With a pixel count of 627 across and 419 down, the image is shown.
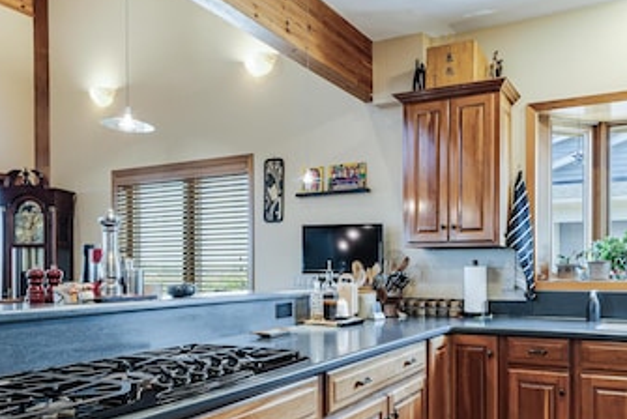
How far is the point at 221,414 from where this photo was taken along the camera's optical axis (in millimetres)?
1337

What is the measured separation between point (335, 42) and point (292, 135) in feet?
3.39

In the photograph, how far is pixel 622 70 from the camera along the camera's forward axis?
3.03m

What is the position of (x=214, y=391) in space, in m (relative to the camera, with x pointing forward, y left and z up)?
(1.34, 0.24, -0.47)

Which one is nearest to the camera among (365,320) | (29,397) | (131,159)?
(29,397)

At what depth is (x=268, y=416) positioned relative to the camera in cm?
148

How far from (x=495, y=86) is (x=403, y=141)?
0.67m

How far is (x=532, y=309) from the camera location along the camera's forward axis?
122 inches

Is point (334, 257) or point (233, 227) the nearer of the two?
point (334, 257)

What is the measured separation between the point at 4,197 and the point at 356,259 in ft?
13.2

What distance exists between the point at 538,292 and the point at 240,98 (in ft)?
9.52

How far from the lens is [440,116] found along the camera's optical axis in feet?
10.7

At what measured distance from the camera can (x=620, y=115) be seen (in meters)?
3.19

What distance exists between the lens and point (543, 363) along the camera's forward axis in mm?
2488

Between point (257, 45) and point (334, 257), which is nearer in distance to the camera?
point (334, 257)

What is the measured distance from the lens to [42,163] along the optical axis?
636cm

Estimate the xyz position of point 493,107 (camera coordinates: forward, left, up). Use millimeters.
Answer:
(3085, -1071, 593)

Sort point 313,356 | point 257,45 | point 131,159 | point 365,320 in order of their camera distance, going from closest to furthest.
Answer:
point 313,356 → point 365,320 → point 257,45 → point 131,159

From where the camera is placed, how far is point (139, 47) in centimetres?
560

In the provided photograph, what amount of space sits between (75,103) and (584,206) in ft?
17.1

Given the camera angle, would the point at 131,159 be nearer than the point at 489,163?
No

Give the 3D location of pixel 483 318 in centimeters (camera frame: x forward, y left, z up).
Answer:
(309, -106, -68)

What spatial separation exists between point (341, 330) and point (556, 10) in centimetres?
238
